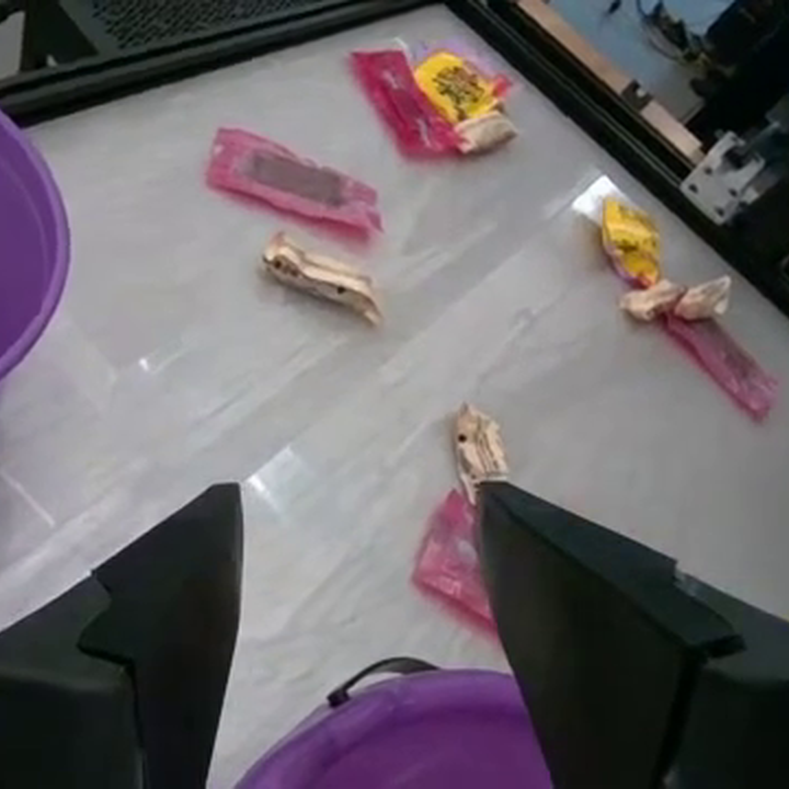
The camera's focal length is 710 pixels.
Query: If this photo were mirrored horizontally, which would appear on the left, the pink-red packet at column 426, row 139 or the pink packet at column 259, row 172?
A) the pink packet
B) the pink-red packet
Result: B
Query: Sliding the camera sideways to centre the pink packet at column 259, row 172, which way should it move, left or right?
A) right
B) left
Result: B
